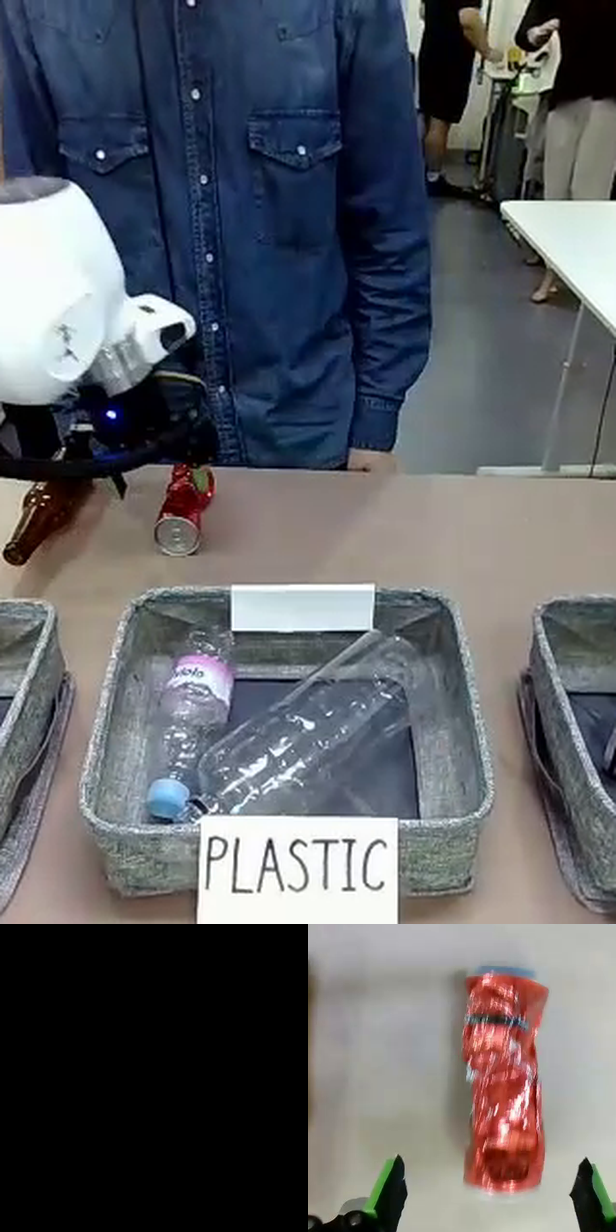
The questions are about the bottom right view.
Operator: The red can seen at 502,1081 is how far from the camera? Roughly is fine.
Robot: Around 17 cm
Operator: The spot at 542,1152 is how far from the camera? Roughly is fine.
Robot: Around 18 cm
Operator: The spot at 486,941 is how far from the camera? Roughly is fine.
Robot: Around 20 cm
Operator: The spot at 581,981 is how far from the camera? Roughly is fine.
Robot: Around 21 cm
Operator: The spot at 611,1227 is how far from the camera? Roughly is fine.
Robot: Around 9 cm
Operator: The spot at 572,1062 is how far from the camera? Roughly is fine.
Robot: Around 22 cm
